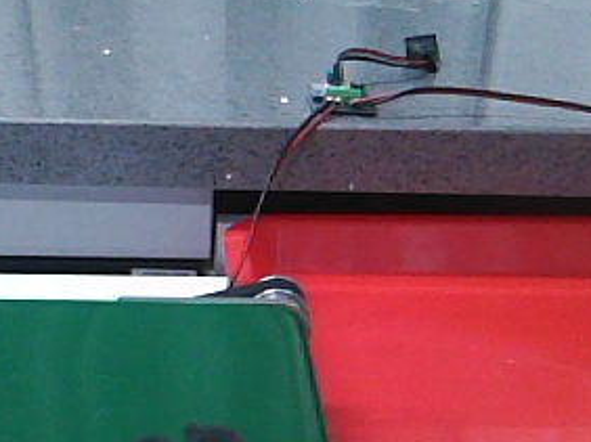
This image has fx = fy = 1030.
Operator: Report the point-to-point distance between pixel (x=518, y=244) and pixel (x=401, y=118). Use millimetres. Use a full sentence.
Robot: Measured point to point, pixel (x=518, y=244) and pixel (x=401, y=118) are 101 mm apart.
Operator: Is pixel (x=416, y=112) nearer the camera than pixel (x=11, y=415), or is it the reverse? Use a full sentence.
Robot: Of pixel (x=416, y=112) and pixel (x=11, y=415), the lower depth value goes to pixel (x=11, y=415).
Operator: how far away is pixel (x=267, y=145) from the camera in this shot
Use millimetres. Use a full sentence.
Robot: The distance between the lens and pixel (x=267, y=145) is 570 mm.
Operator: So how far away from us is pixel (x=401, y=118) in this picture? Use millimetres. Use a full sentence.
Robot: The estimated depth of pixel (x=401, y=118) from the camera is 588 mm.
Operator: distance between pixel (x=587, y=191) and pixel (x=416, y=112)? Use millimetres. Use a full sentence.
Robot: The real-world distance between pixel (x=587, y=191) and pixel (x=416, y=112) is approximately 103 mm.
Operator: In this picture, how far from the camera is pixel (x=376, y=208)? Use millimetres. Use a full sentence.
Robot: The range from the camera to pixel (x=376, y=208) is 610 mm.
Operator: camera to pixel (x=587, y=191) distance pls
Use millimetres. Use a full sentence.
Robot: The distance between the camera and pixel (x=587, y=191) comes out to 599 mm.
